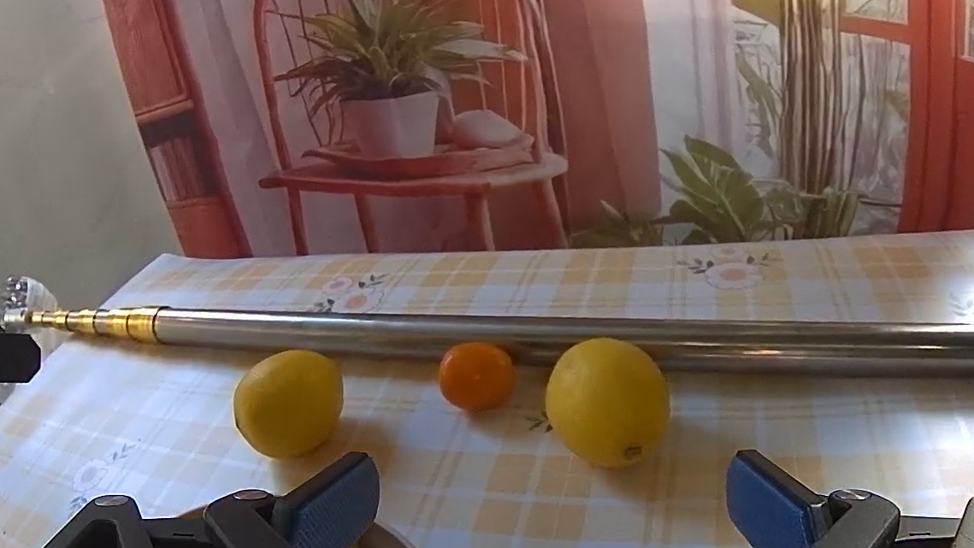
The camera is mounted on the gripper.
the yellow-green fruit at [604, 397]_width: 2.2 inches.
the yellow-green fruit at [604, 397] distance from viewpoint: 10.4 inches.
distance the long telescopic metal pole at [684, 346] to the yellow-green fruit at [604, 397]: 3.0 inches.
